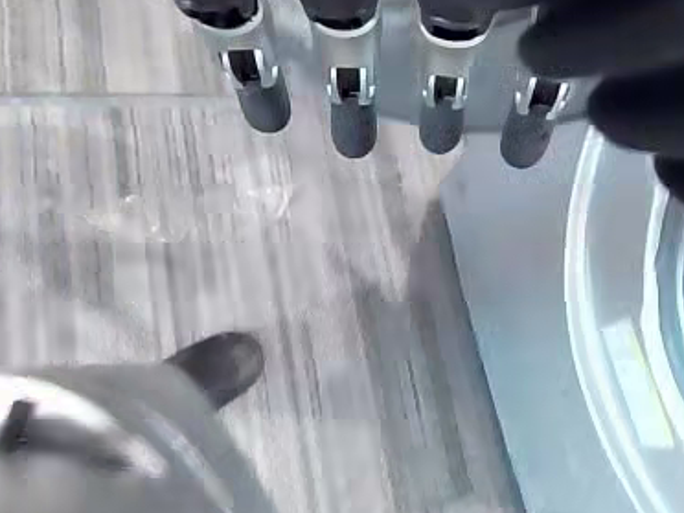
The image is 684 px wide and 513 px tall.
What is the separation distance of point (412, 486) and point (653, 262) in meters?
0.372

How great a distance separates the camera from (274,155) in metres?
0.679

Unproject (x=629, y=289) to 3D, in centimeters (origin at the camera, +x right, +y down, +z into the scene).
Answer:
(19.1, 2.3, 34.4)

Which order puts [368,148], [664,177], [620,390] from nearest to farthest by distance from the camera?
1. [664,177]
2. [368,148]
3. [620,390]

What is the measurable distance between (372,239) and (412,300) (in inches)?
3.40

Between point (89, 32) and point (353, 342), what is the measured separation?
47.4 cm

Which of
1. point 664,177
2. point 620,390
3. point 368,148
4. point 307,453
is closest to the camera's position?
point 664,177

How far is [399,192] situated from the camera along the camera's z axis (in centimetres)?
67.5

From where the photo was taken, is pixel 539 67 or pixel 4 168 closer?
pixel 539 67

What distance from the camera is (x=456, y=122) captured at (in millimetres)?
176

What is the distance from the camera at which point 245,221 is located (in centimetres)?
65.9

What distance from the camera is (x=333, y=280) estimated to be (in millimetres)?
648

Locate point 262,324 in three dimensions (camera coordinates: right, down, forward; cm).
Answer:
(-8.2, 7.2, 63.0)

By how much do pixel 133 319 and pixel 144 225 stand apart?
0.329 feet

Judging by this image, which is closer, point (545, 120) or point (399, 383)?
point (545, 120)

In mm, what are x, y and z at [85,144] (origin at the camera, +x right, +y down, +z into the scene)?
(-271, -124, 668)

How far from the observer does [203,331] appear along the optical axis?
0.621 meters

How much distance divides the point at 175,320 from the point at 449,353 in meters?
0.293

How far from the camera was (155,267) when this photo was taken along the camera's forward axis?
25.04 inches

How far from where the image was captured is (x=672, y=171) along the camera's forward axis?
7.4 cm

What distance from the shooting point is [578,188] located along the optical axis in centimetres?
36.3

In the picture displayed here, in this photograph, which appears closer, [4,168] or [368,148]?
[368,148]

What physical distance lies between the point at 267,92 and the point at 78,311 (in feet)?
1.696
